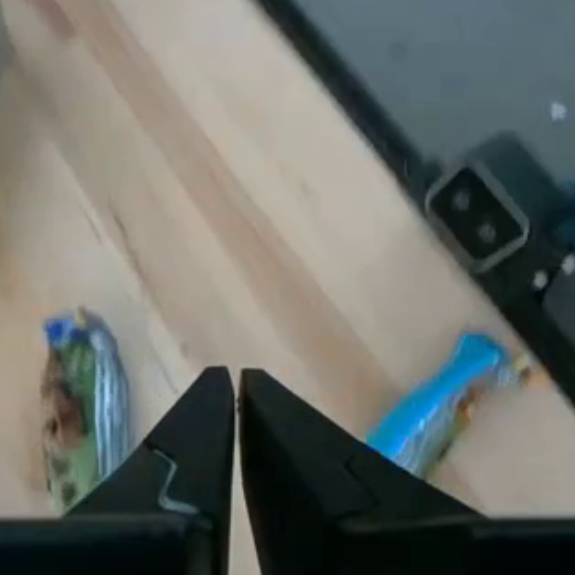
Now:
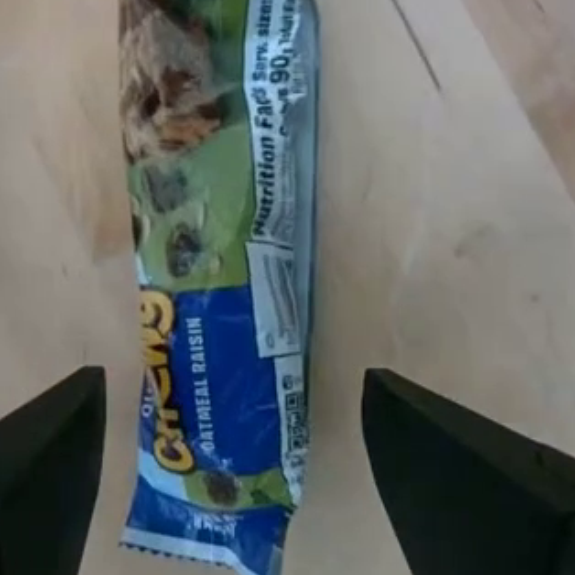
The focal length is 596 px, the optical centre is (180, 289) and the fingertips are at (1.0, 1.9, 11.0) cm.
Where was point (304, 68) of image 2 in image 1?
[121, 409]
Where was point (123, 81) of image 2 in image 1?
[42, 418]
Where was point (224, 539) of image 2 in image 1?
out of view
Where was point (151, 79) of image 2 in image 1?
[54, 418]
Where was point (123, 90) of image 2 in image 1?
[42, 422]
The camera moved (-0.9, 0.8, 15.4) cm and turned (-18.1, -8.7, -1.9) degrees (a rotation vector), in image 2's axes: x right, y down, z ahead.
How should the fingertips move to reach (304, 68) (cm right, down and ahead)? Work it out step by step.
In image 1: (121, 409)
Lens distortion: small
Without the rotation = (121, 409) rotated by (18.1, 8.7, 1.9) degrees = (212, 218)
Parallax in y = 218 − 68 = 150 px
Pixels from centre = 218 − 289 = -71 px
Depth = (focal length × move down − pixels from centre × move ahead) / parallax = (596 × 0.8 − (-71) × 15.4) / 150 = (476.8 − (-1093.4)) / 150 = 1570.2 / 150 = 10.5 cm
Right of the camera = (x − centre x) × depth / focal length = (304 − 180) × 10.5 / 596 = 2.2 cm
Down from the camera = (y − centre y) × depth / focal length = (68 − 289) × 10.5 / 596 = -3.9 cm
Offset = (right, down, depth) − fingertips = (2.2, -3.9, 10.5) − (1.0, 1.9, 11.0) = (1.2, -5.8, -0.5) cm
Would closing now pinch that exact spot? no
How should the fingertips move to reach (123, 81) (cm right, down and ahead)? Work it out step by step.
In image 1: (42, 418)
Lens distortion: small
Without the rotation = (42, 418) rotated by (18.1, 8.7, 1.9) degrees = (136, 223)
Parallax in y = 223 − 81 = 142 px
Pixels from centre = 223 − 289 = -66 px
Depth = (focal length × move down − pixels from centre × move ahead) / parallax = (596 × 0.8 − (-66) × 15.4) / 142 = (476.8 − (-1016.4)) / 142 = 1493.2 / 142 = 10.5 cm
Right of the camera = (x − centre x) × depth / focal length = (123 − 180) × 10.5 / 596 = -1.0 cm
Down from the camera = (y − centre y) × depth / focal length = (81 − 289) × 10.5 / 596 = -3.7 cm
Offset = (right, down, depth) − fingertips = (-1.0, -3.7, 10.5) − (1.0, 1.9, 11.0) = (-2.0, -5.6, -0.5) cm
Would closing now pinch that exact spot? no
